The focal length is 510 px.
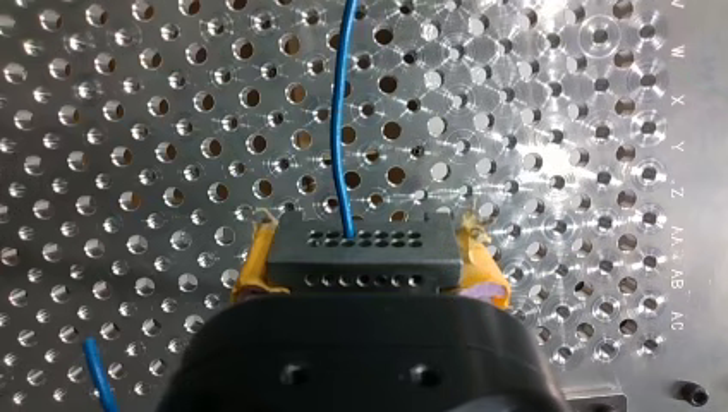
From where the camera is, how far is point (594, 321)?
0.786 ft

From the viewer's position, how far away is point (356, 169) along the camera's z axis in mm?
229

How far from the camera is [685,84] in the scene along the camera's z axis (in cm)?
22.2

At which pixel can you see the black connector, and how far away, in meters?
(364, 253), 0.110 meters

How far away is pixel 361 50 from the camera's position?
221 mm

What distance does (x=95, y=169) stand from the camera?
9.08 inches

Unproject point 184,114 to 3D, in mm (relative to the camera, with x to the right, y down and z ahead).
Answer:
(-78, -43, 226)

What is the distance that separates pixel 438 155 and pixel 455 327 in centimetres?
15.6

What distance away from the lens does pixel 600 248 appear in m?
0.234

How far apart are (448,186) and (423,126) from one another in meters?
0.029

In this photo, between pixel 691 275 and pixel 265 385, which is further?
pixel 691 275

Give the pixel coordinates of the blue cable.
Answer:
(339, 110)

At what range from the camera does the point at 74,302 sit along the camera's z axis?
0.791 feet

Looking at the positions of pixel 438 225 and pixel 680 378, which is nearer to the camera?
pixel 438 225

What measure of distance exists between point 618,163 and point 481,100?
0.221 ft

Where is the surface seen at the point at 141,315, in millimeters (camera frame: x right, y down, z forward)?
(-103, 48, 242)

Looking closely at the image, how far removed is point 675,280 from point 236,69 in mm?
219

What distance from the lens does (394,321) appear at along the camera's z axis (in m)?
0.080

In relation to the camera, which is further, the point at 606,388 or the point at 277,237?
the point at 606,388
